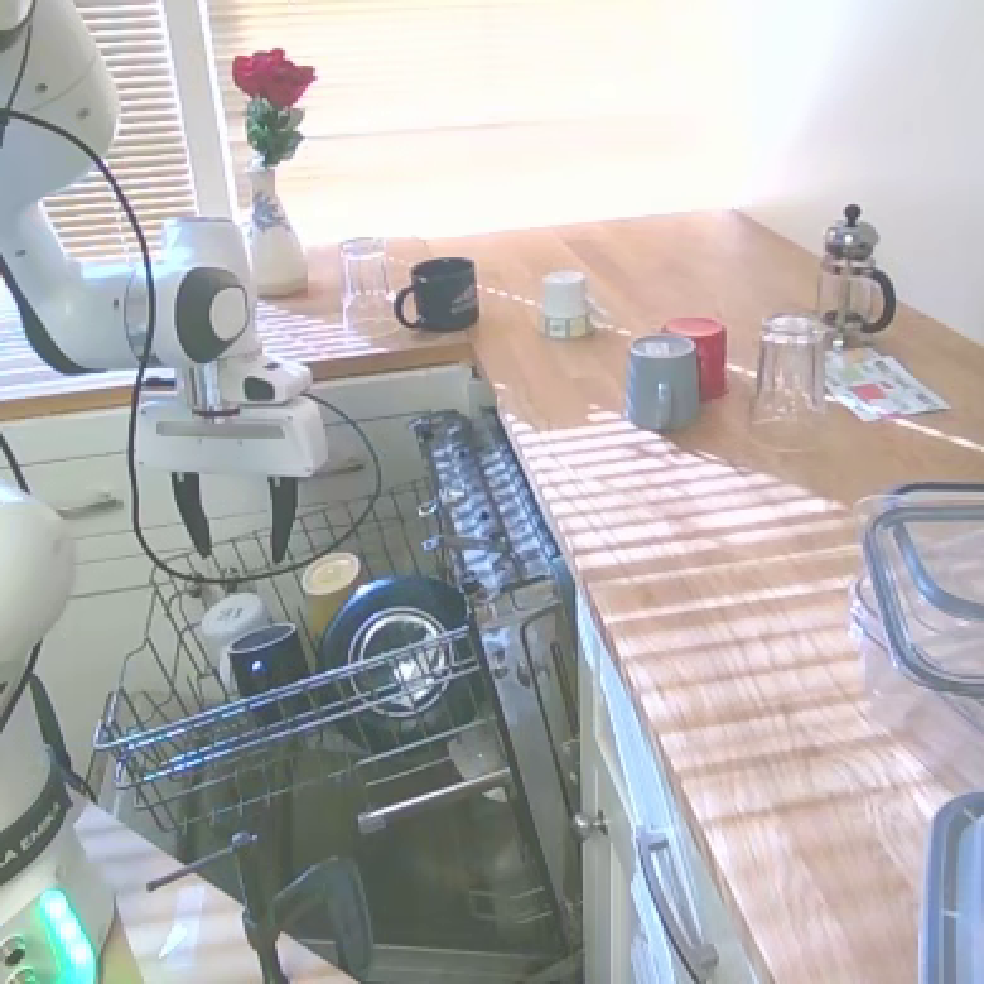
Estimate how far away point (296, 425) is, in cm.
95.4
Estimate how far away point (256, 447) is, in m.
0.98
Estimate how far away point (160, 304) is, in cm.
83.5
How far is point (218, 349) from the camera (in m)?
0.87
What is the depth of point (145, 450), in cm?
100.9
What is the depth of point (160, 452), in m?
1.00
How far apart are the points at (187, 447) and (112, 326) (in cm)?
19.3
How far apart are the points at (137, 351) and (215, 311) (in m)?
0.07
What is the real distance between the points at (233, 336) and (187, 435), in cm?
15.8
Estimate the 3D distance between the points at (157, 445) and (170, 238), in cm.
22.6
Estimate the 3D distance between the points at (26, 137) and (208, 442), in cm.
40.0
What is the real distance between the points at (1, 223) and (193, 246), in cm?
17.2
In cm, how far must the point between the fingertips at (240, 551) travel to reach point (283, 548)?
4.9
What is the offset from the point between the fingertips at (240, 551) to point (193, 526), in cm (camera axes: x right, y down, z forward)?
-4.8, -2.8, -0.7
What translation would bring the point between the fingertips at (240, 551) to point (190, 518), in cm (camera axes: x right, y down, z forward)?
-5.0, -3.6, -0.9
